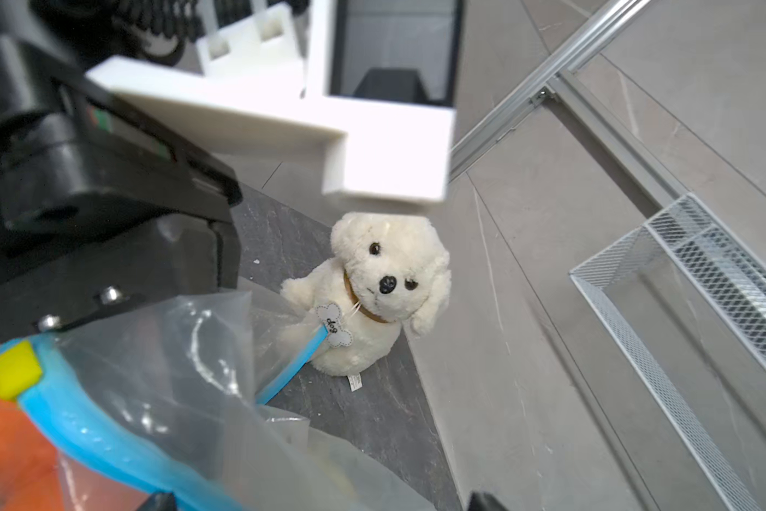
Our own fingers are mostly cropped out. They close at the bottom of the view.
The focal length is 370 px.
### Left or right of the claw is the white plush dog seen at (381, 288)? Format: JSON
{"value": "right"}

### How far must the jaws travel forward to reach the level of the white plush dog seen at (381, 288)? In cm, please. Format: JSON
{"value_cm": 27.6}

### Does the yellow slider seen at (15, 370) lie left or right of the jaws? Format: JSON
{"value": "left"}

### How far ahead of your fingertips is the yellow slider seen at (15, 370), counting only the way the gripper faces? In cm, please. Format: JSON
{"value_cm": 1.7}

